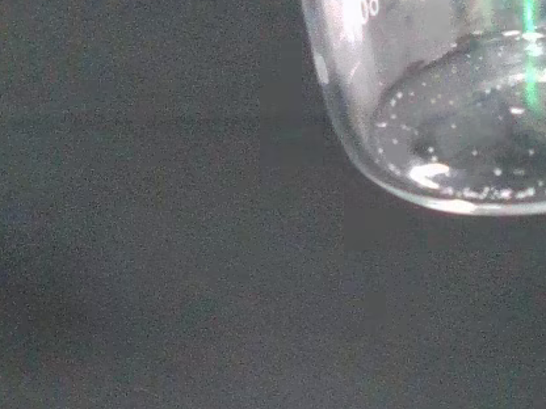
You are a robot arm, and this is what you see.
Q1. Estimate the distance between the camera and the black cloth near (169, 349). [cm] Round it.
A1. about 40cm

Q2. What distance separates the black cloth near (169, 349) from pixel (215, 260)? [cm] Round it.
A2. about 8cm

Q3. Let me check the distance from pixel (538, 359) to pixel (137, 289). [cm] Round it.
A3. about 21cm

Q4. Please compare pixel (5, 116) and pixel (538, 359) and say which is nearer to the camera.
A4. pixel (538, 359)

Q5. Quick one: depth of pixel (327, 382)? [cm] Round it.
A5. about 38cm

Q6. Tell me: pixel (215, 260) or pixel (187, 388), which is nearer the camera?
A6. pixel (187, 388)

Q7. Find the depth of pixel (137, 289). [cm] Round it.
A7. about 43cm

Q8. What's the camera's distance to pixel (536, 290)? [cm] Round it.
A8. about 44cm

